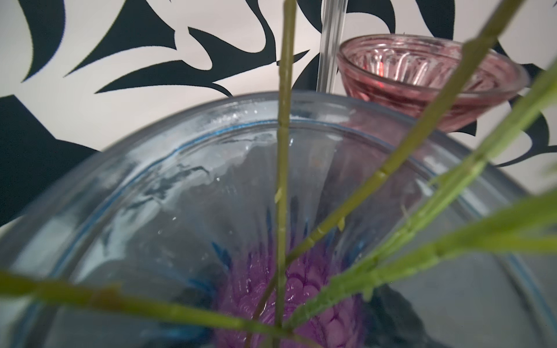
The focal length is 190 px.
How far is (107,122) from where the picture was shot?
0.23 metres

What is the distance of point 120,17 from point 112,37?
0.070ft

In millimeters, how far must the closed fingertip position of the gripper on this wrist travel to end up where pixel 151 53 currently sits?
281

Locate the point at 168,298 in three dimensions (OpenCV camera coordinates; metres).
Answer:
(-0.045, 0.048, 0.075)

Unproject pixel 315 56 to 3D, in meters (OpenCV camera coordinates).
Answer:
(0.071, -0.242, 0.458)

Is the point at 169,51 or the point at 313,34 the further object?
the point at 313,34

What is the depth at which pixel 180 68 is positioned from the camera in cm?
26.7

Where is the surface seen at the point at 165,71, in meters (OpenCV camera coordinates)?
(-0.157, -0.117, 0.256)

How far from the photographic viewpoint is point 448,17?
12.33 inches

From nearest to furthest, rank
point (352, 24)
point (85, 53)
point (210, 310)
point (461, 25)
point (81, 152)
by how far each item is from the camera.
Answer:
point (210, 310) → point (85, 53) → point (81, 152) → point (461, 25) → point (352, 24)

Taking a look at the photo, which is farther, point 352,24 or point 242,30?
point 352,24

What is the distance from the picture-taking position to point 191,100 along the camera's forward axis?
296 millimetres

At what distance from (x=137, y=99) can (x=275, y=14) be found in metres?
0.25

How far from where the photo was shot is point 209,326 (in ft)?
0.28

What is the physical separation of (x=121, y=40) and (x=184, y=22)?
0.246ft

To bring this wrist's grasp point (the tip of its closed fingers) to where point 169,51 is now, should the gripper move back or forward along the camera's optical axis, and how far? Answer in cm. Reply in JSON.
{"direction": "forward", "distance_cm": 15.5}

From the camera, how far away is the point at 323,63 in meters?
0.47

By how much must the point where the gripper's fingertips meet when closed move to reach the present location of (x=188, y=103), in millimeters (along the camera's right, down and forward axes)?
(-146, -140, 200)

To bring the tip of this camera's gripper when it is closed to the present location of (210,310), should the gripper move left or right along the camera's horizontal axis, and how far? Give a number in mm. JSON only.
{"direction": "left", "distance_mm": 33}

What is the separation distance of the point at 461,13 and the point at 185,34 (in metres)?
0.41

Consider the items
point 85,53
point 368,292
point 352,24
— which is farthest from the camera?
point 352,24

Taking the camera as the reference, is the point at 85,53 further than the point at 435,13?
No

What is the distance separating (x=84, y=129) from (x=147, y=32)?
126 mm

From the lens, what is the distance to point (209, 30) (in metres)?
0.27

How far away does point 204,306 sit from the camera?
0.09m

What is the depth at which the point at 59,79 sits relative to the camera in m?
0.19

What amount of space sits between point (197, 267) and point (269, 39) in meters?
0.37
